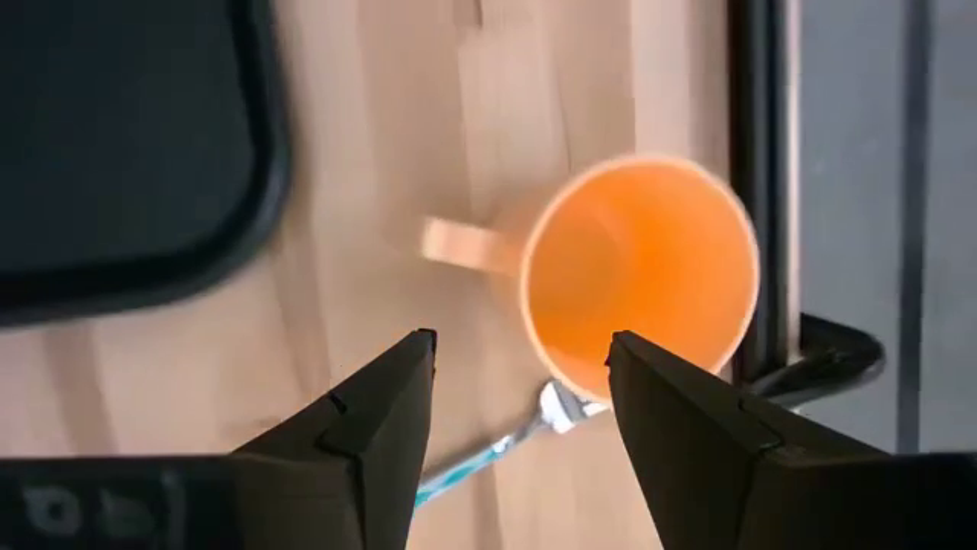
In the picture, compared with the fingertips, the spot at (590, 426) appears lower.
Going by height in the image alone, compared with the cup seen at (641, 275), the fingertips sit lower.
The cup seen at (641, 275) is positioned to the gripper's right.
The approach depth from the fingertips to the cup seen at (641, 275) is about 13.0cm.
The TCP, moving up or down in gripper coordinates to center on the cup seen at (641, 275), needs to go 3.0cm down.
